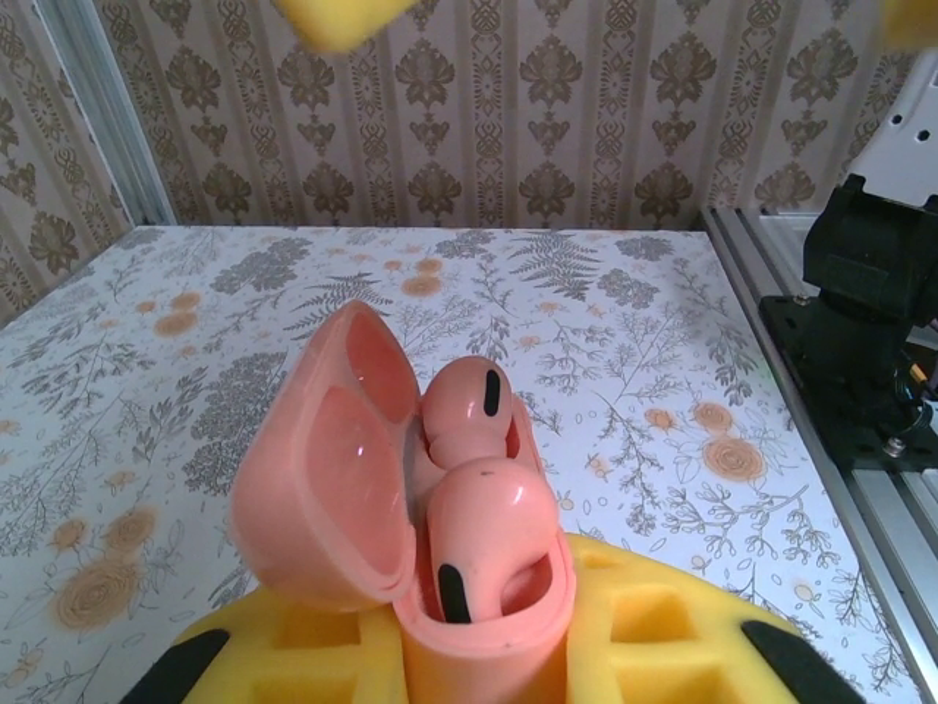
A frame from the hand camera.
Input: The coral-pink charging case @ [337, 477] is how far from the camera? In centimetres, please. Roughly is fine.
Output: 6
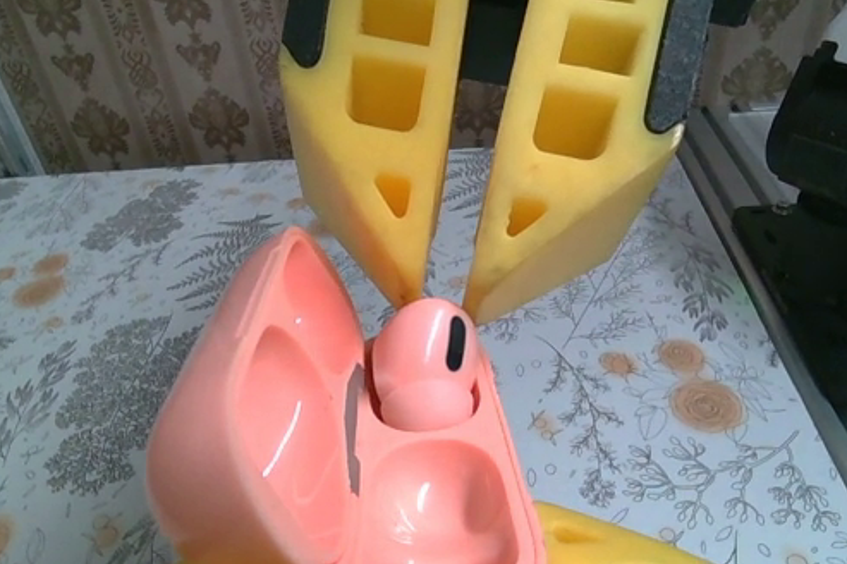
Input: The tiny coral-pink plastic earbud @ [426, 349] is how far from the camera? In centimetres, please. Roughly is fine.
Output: 9
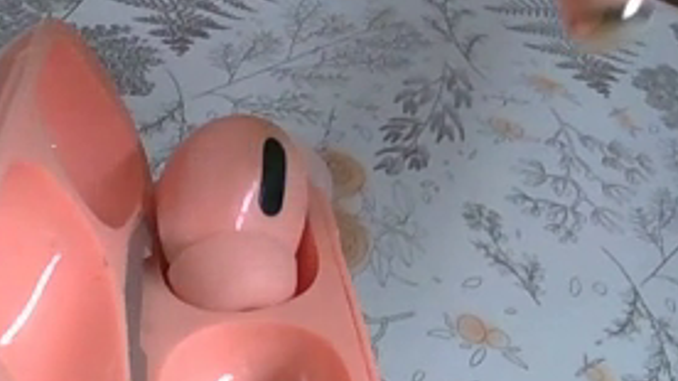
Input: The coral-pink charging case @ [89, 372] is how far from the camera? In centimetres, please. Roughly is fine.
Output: 7
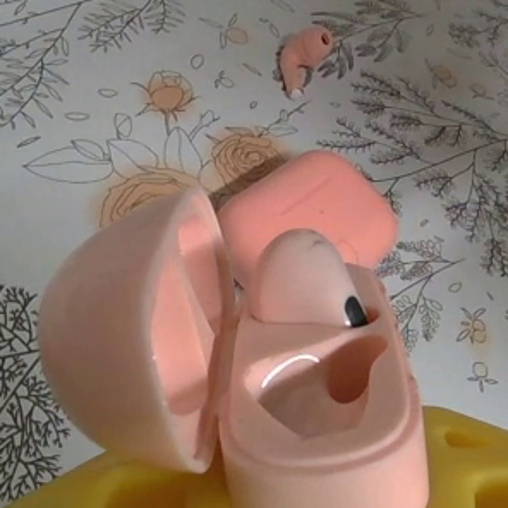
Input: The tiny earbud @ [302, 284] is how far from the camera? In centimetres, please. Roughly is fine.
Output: 8
